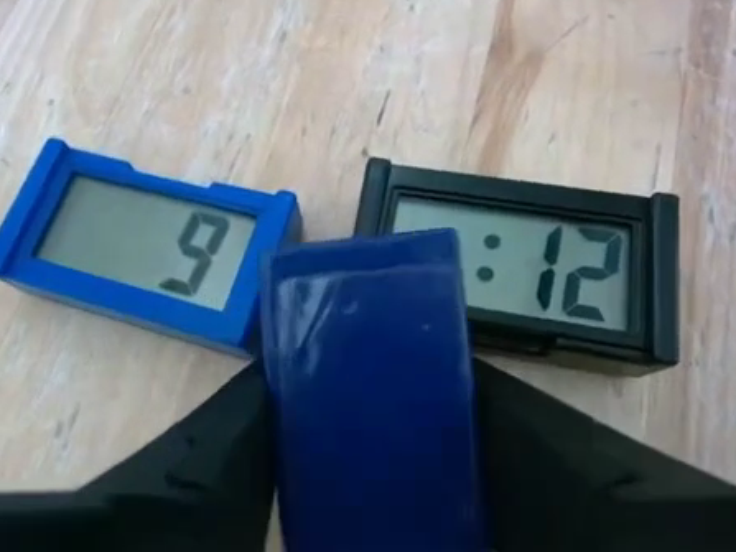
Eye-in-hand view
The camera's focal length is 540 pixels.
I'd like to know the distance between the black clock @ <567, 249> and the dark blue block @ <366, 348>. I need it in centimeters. Approximately 5.3cm
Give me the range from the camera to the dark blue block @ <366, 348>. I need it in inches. Approximately 3.4in
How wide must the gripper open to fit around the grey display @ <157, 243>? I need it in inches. Approximately 0.8in
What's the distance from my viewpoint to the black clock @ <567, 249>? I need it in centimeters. Approximately 11.0cm
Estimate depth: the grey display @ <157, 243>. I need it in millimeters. Approximately 118mm
